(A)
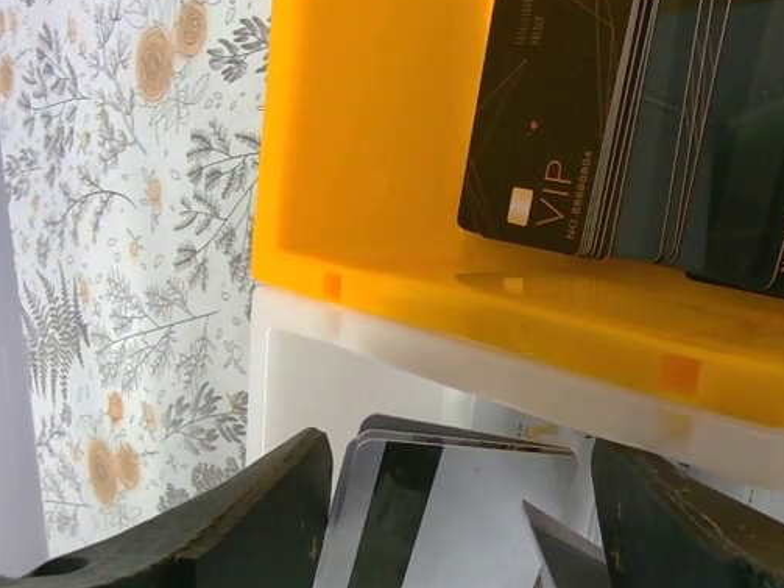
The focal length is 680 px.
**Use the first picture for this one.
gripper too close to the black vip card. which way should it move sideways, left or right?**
Left.

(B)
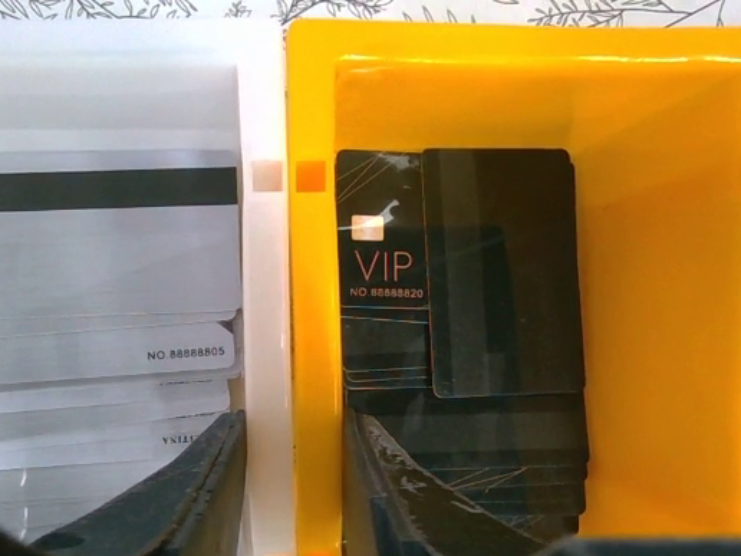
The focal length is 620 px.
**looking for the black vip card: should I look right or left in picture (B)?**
Right.

